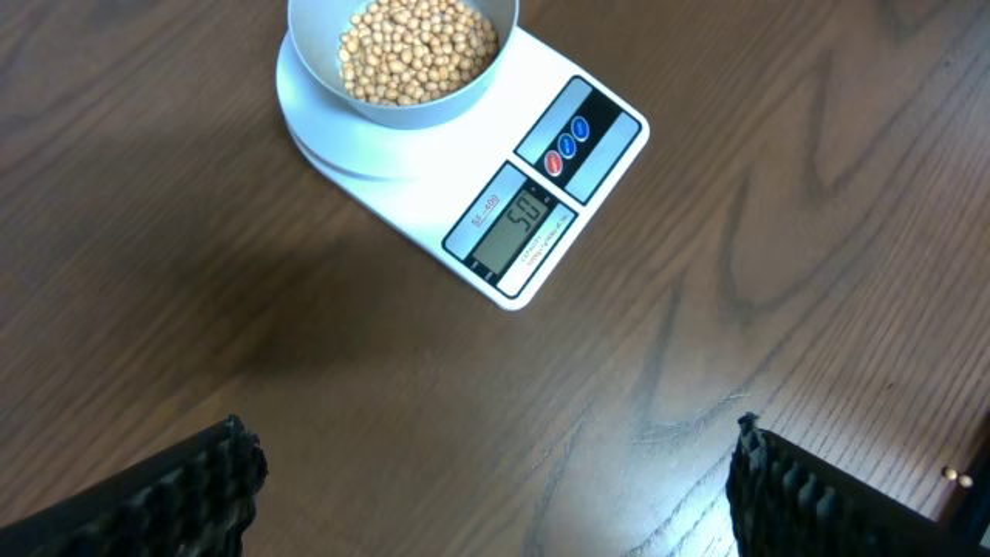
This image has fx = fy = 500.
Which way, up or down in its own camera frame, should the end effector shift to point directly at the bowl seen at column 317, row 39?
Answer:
Judging by the wrist camera, the tool tip reaches alignment with the bowl seen at column 317, row 39 by moving up.
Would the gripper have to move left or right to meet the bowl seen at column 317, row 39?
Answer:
The lateral correction needed for the bowl seen at column 317, row 39 is to the left.
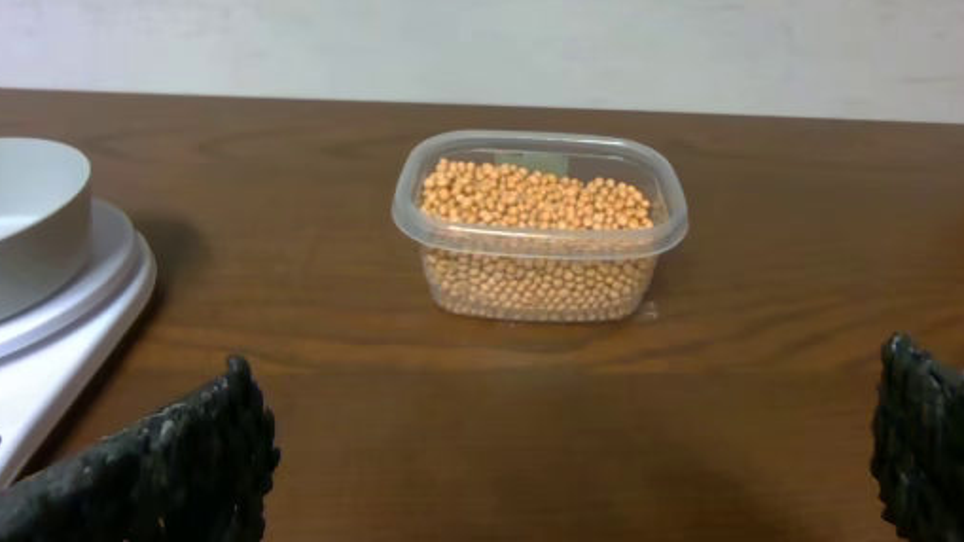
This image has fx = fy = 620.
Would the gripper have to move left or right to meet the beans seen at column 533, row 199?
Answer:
The lateral correction needed for the beans seen at column 533, row 199 is to the left.
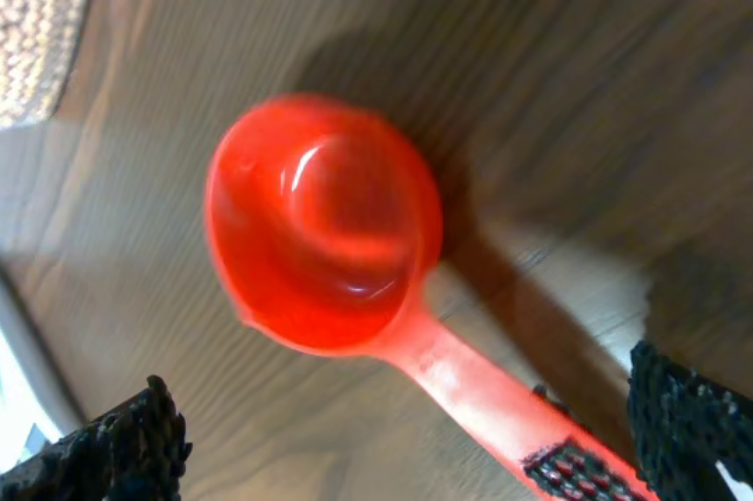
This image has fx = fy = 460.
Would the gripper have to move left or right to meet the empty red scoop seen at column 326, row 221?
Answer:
The lateral correction needed for the empty red scoop seen at column 326, row 221 is to the left.
